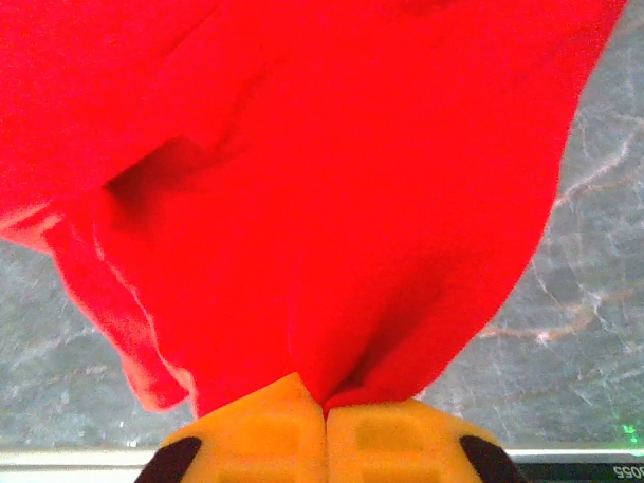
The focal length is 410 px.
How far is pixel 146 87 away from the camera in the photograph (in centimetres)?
14.1

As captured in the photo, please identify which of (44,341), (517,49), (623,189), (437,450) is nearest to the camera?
(437,450)

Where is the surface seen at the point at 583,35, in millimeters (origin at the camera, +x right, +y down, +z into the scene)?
(79, -63, 122)

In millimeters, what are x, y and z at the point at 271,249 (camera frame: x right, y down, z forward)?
(-19, 3, 157)

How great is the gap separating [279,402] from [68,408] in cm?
24.3

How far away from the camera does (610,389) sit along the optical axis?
194 millimetres

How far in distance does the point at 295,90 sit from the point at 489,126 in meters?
0.064

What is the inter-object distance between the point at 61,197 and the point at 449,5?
15.4 cm

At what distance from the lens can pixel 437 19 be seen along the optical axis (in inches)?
4.82

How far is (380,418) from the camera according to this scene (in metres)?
0.072

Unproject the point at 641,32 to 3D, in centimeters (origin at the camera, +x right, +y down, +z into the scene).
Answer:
(9.7, -6.3, 12.2)

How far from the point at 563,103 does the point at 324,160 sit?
0.080 m

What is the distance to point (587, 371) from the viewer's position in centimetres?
19.0

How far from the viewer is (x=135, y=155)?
0.493 feet

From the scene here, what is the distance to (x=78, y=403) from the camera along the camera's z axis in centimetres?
25.1

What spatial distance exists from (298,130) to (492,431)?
18.8 centimetres

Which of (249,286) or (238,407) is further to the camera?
(249,286)

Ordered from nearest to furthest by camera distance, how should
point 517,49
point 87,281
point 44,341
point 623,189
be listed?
point 517,49
point 623,189
point 87,281
point 44,341

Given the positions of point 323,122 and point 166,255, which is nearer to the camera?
point 323,122

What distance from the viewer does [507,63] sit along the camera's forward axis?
4.89 inches

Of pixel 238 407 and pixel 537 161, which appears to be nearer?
pixel 238 407

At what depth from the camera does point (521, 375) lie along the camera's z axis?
19.6cm

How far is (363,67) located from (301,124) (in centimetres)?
2.7
